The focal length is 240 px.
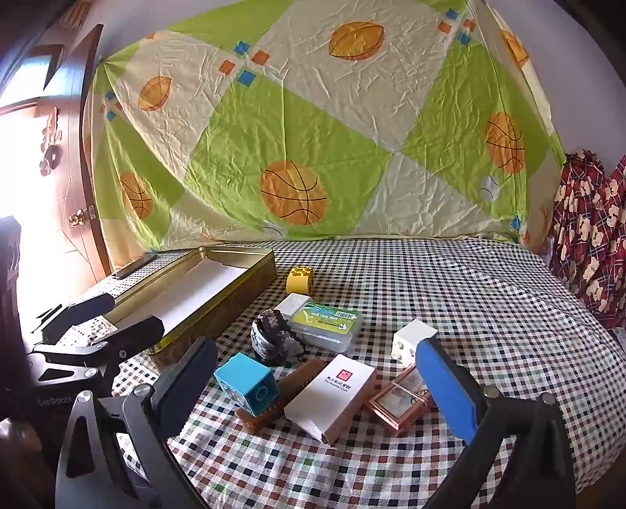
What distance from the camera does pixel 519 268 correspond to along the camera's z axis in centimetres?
36.6

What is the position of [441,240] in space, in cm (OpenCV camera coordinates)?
(30.3, -7.1, 52.2)

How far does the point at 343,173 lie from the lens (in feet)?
1.645

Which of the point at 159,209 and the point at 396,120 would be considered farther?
the point at 159,209

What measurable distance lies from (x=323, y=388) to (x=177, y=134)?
0.666 metres

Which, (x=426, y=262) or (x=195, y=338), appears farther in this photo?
(x=426, y=262)

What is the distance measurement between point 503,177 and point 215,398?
0.705 meters

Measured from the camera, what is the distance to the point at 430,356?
0.300 ft

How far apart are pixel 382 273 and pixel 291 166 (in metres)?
0.312

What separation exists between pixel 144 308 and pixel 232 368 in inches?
11.87

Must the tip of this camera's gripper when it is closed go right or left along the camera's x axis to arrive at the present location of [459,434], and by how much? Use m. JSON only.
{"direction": "right", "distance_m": 0.049}

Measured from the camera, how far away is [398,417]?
15.4 cm

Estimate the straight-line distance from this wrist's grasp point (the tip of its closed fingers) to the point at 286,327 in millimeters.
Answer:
137

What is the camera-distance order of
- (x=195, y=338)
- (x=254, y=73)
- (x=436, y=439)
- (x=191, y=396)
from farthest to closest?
(x=254, y=73) → (x=195, y=338) → (x=436, y=439) → (x=191, y=396)

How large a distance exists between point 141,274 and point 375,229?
62.2 centimetres

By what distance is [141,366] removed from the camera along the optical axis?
0.760 feet

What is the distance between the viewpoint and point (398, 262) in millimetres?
451

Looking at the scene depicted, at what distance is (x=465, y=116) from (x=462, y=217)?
251 mm

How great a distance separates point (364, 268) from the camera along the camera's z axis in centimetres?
44.4

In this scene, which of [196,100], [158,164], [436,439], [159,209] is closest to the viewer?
[436,439]

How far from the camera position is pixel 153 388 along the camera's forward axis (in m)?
0.064

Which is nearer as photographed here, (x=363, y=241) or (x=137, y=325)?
(x=137, y=325)

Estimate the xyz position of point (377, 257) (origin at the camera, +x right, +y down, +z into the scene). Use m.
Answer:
(0.126, -0.024, 0.476)

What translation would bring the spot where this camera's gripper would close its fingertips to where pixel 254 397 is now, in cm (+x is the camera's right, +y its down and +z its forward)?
(-4.7, 5.8, 2.6)

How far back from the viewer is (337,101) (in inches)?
17.00

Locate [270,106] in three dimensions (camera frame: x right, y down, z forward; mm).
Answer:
(-102, -371, 450)

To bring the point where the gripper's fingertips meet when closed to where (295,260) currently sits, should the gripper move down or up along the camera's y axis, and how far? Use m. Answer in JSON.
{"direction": "up", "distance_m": 0.056}
